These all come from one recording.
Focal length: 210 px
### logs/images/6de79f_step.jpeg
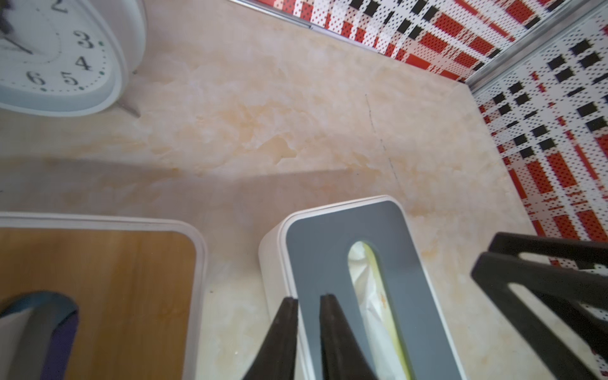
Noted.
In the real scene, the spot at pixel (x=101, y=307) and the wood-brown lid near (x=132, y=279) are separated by 1.3 cm, point to point.
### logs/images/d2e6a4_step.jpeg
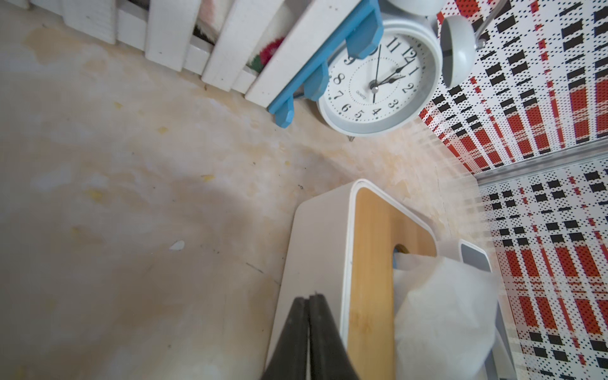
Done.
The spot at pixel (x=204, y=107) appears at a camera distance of 14.7 cm.
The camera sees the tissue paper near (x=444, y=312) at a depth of 11.5 cm.
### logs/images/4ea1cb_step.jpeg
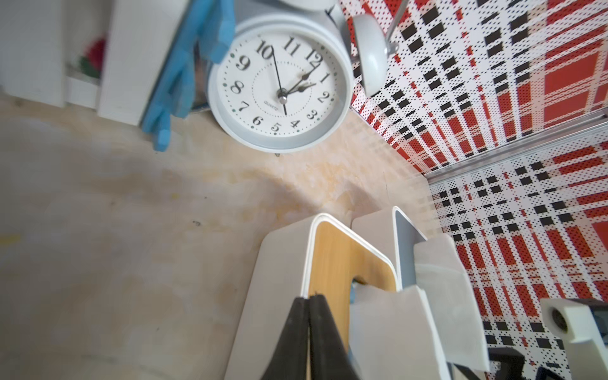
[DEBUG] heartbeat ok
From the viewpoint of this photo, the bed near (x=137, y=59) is 9.8 cm away.
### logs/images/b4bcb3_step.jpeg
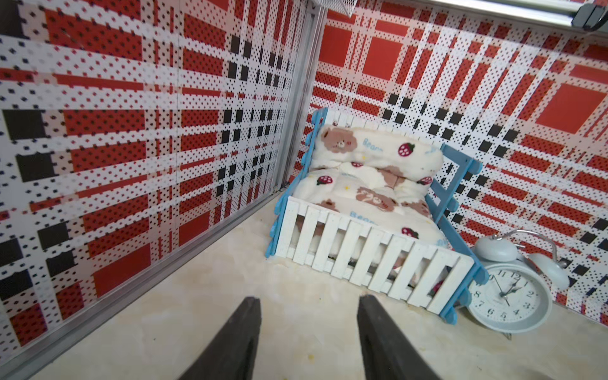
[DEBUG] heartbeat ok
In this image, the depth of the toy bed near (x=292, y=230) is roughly 33.3 cm.
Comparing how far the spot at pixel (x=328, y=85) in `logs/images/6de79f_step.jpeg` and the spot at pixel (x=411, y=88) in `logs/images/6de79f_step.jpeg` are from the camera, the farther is the spot at pixel (x=411, y=88) in `logs/images/6de79f_step.jpeg`.
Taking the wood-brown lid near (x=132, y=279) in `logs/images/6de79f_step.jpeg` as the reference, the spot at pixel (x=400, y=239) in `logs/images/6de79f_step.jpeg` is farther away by 7.8 cm.
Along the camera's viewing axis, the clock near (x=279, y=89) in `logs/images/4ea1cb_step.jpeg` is 15.6 cm out.
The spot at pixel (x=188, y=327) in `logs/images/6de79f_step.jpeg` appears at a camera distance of 10.4 cm.
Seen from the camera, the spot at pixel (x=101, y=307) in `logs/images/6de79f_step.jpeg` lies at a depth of 9.4 cm.
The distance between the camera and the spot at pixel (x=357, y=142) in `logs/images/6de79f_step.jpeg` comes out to 28.8 cm.
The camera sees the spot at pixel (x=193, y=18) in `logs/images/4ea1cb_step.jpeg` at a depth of 8.5 cm.
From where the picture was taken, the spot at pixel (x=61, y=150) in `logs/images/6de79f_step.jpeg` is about 15.3 cm away.
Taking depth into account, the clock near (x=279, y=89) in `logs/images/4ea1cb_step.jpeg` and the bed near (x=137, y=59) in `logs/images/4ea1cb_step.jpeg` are 8.3 cm apart.
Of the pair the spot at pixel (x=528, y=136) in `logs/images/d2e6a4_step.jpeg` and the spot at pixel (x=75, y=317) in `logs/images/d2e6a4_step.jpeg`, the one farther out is the spot at pixel (x=528, y=136) in `logs/images/d2e6a4_step.jpeg`.
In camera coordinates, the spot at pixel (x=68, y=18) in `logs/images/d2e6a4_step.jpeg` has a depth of 10.4 cm.
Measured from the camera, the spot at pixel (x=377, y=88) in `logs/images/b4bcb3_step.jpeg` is 51.0 cm away.
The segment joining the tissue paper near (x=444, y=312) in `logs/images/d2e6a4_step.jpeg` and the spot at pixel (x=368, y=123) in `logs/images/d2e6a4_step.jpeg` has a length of 16.8 cm.
